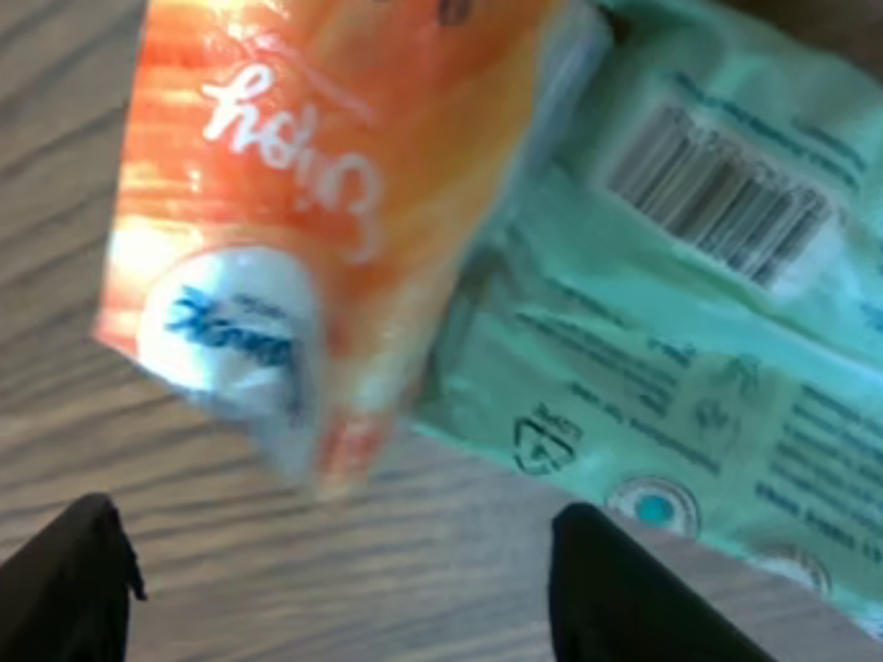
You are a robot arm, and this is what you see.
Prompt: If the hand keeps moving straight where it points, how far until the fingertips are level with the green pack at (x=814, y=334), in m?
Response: 0.025m

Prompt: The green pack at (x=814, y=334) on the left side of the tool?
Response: Nope

